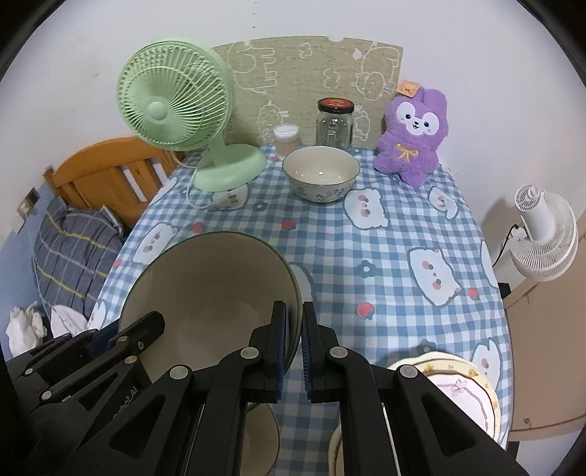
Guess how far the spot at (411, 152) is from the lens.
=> ~368mm.
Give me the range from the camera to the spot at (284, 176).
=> ~449mm.
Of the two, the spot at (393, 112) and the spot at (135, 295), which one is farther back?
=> The spot at (393, 112).
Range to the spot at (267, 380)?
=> ~67mm.
